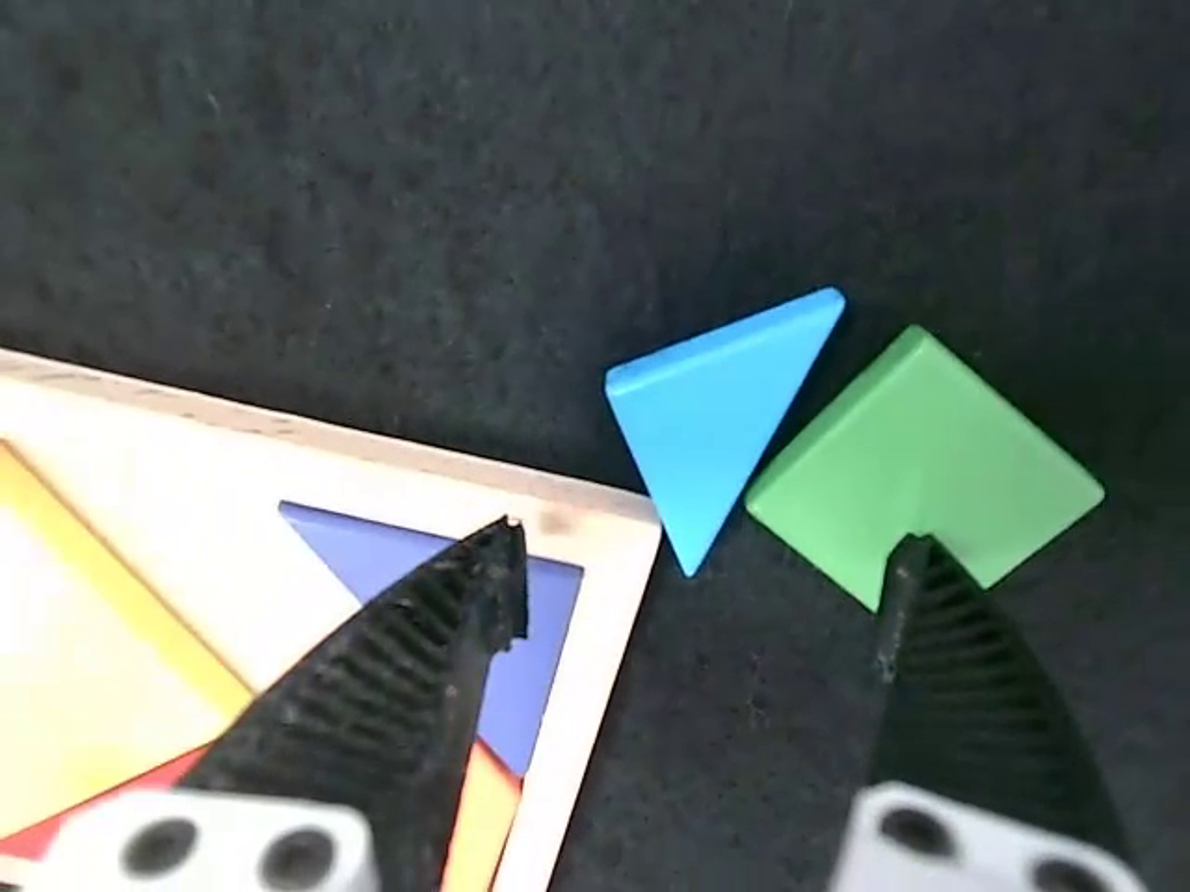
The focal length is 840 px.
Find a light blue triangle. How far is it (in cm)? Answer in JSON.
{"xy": [716, 419], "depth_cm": 12.0}
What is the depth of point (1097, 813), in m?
0.077
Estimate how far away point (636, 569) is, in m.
0.134
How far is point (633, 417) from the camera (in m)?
0.121
